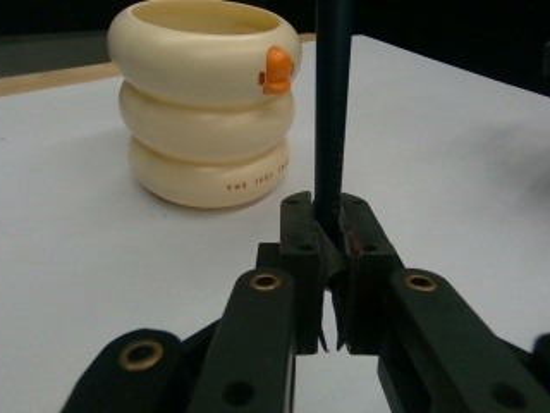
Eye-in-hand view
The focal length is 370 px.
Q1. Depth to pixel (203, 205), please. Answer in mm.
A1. 217 mm from the camera.

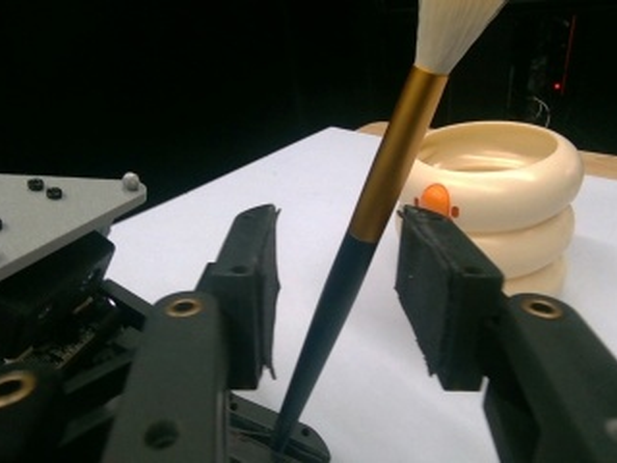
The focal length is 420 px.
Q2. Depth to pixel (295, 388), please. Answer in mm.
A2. 120 mm from the camera.

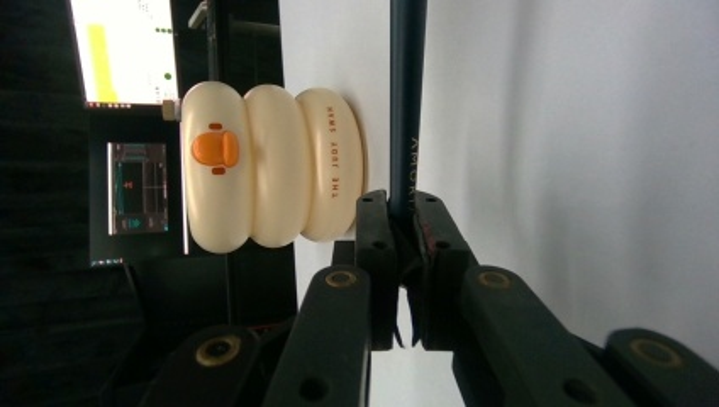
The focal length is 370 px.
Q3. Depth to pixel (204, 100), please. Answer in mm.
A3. 193 mm from the camera.

